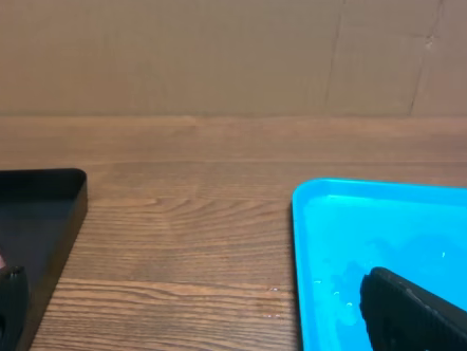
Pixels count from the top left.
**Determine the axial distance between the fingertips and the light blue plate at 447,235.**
199 millimetres in the pointing direction.

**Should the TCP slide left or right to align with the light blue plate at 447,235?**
The light blue plate at 447,235? right.

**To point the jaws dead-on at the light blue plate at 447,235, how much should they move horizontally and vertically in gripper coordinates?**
Go 248 millimetres right and 140 millimetres down.

